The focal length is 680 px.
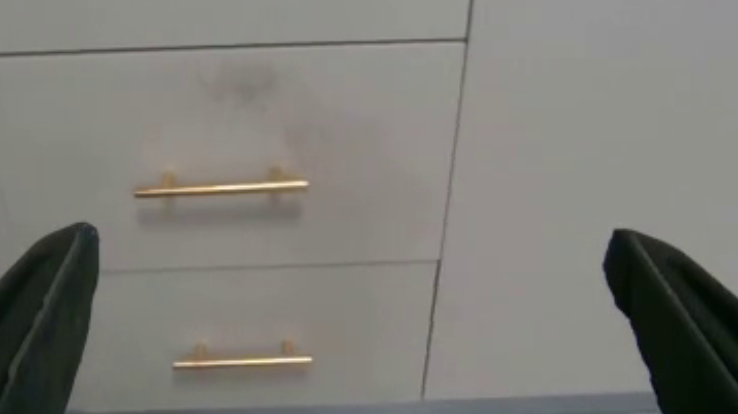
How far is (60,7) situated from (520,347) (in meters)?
0.557

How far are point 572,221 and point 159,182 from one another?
0.378 metres

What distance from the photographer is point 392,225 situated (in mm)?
628

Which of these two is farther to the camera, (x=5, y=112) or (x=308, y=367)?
(x=308, y=367)

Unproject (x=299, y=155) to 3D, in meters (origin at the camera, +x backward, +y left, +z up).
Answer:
(-0.574, 0.060, 0.042)

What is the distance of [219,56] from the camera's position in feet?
1.694

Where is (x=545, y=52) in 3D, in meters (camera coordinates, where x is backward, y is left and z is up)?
(-0.551, -0.134, 0.118)

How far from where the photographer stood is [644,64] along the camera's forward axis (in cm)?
56.9

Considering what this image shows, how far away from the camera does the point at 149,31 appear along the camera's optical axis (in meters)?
0.500

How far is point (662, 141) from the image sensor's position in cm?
61.3

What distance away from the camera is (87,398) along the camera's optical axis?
72.3 centimetres

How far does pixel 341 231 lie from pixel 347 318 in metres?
0.113

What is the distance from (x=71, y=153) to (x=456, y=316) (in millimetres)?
406

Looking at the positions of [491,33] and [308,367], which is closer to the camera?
[491,33]

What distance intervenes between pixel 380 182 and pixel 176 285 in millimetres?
221

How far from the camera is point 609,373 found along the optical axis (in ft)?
2.613

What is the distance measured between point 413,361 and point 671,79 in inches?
14.64

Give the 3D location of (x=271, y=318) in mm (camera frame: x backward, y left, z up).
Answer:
(-678, 101, -114)

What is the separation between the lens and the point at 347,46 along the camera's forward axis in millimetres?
526

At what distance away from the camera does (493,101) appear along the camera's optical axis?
0.570 m
